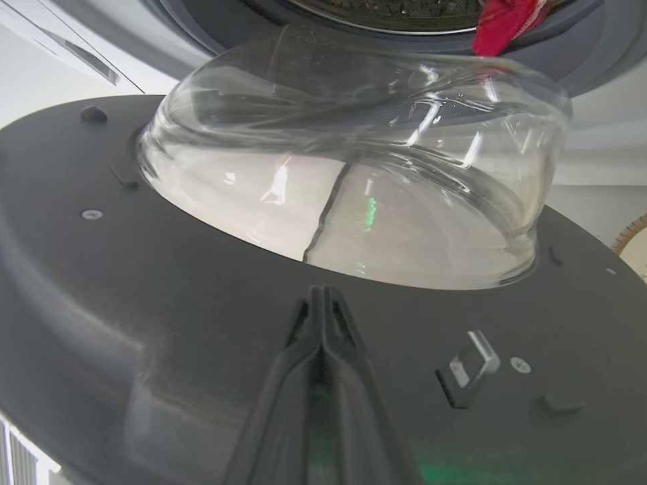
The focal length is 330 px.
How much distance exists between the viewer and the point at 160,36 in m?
0.23

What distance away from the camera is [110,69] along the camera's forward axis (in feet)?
0.92

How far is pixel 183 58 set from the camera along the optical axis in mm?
262

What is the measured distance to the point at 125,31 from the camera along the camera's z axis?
22.3 cm

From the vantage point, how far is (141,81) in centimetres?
30.6
